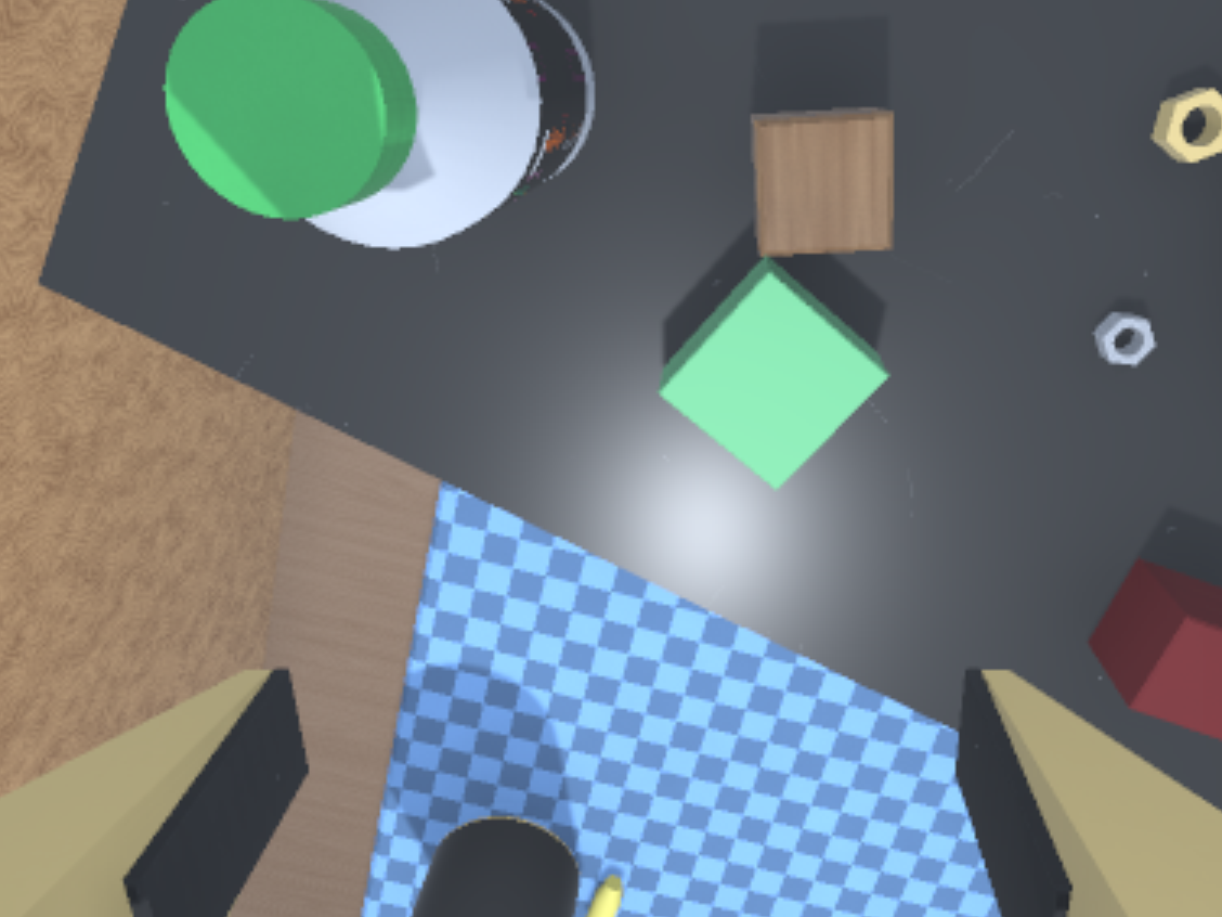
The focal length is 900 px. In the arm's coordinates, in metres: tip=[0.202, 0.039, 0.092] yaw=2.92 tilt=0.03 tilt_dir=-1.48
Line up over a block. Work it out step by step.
Block: at (771, 372)
Where the gripper would land: (690, 311)
Offset right in the picture ≈ 0.022 m
Offset up in the picture ≈ -0.011 m
Picture right, in the arm's axes = (cos(yaw), sin(yaw)) = (cos(2.92), sin(2.92)) = (-0.976, 0.220)
Picture up, in the arm's axes = (-sin(yaw), cos(yaw)) = (-0.220, -0.976)
Move = offset right × picture right + offset up × picture up = 0.022 × (-0.976, 0.220) + (-0.011) × (-0.220, -0.976) = (-0.019, 0.016) m
Goal = tip + move = (0.202, 0.039) + (-0.019, 0.016) = (0.183, 0.055) m
Distance to move = √((-0.019)² + 0.016²) = 0.025 m
Lined up before moving (within 0.02 m)? 0.025 ≥ 0.02, so no
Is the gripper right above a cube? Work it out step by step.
Cube: at (1187, 651)
Where the gripper would land: (690, 311)
Offset right in the picture ≈ 0.137 m
Offset up in the picture ≈ -0.090 m
Picture right, in the arm's axes = (cos(yaw), sin(yaw)) = (cos(2.92), sin(2.92)) = (-0.976, 0.220)
Picture up, in the arm's axes = (-sin(yaw), cos(yaw)) = (-0.220, -0.976)
Move = offset right × picture right + offset up × picture up = 0.137 × (-0.976, 0.220) + (-0.090) × (-0.220, -0.976) = (-0.114, 0.118) m
Goal = tip + move = (0.202, 0.039) + (-0.114, 0.118) = (0.088, 0.157) m
Distance to move = √((-0.114)² + 0.118²) = 0.164 m
Lined up (within 0.02 m)? 0.164 ≥ 0.02, so no
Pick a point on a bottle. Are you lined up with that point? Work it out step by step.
Bottle: at (365, 105)
Where the gripper would land: (690, 311)
Offset right in the picture ≈ -0.038 m
Offset up in the picture ≈ 0.061 m
Picture right, in the arm's axes = (cos(yaw), sin(yaw)) = (cos(2.92), sin(2.92)) = (-0.976, 0.220)
Picture up, in the arm's axes = (-sin(yaw), cos(yaw)) = (-0.220, -0.976)
Move = offset right × picture right + offset up × picture up = -0.038 × (-0.976, 0.220) + 0.061 × (-0.220, -0.976) = (0.024, -0.068) m
Goal = tip + move = (0.202, 0.039) + (0.024, -0.068) = (0.226, -0.029) m
Distance to move = √(0.024² + (-0.068)²) = 0.072 m
Lined up (within 0.02 m)? 0.072 ≥ 0.02, so no
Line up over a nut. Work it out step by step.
Nut: at (1132, 349)
Where the gripper would land: (690, 311)
Offset right in the picture ≈ 0.123 m
Offset up in the picture ≈ -0.011 m
Picture right, in the arm's axes = (cos(yaw), sin(yaw)) = (cos(2.92), sin(2.92)) = (-0.976, 0.220)
Picture up, in the arm's axes = (-sin(yaw), cos(yaw)) = (-0.220, -0.976)
Move = offset right × picture right + offset up × picture up = 0.123 × (-0.976, 0.220) + (-0.011) × (-0.220, -0.976) = (-0.118, 0.038) m
Goal = tip + move = (0.202, 0.039) + (-0.118, 0.038) = (0.084, 0.077) m
Distance to move = √((-0.118)² + 0.038²) = 0.124 m
Lined up before moving (within 0.02 m)? 0.124 ≥ 0.02, so no
